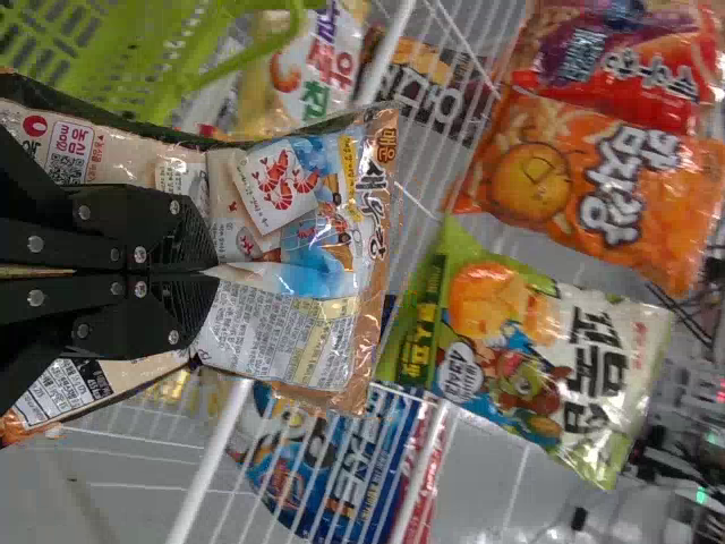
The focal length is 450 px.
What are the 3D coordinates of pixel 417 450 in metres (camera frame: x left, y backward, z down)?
(-0.052, -0.468, 0.191)

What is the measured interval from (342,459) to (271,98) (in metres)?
0.420

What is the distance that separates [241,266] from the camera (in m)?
0.185

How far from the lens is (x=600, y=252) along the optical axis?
39.0 centimetres

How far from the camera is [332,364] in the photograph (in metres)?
0.208

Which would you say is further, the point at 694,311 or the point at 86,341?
the point at 694,311

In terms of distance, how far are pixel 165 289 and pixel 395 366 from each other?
267 millimetres

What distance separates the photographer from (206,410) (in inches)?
20.87

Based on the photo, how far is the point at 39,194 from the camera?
104mm

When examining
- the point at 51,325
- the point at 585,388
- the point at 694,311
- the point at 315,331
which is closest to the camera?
the point at 51,325

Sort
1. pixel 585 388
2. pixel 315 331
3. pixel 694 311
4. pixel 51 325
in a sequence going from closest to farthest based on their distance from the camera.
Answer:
pixel 51 325 < pixel 315 331 < pixel 585 388 < pixel 694 311

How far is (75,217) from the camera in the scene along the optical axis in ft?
0.365

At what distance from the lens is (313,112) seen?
1.853ft

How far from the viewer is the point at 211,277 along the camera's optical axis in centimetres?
17.3

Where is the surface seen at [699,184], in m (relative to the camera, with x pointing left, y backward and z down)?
(-0.287, -0.383, -0.074)

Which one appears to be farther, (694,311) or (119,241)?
(694,311)

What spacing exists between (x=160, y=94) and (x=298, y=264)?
0.764 feet

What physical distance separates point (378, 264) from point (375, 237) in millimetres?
14

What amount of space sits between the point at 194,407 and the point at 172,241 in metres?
0.458

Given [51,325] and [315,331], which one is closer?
[51,325]

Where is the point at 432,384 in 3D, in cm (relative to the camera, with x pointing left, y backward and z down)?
(-5.5, -37.9, 9.8)

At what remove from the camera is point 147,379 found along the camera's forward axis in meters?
0.180

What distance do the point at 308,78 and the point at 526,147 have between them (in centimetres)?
28.3
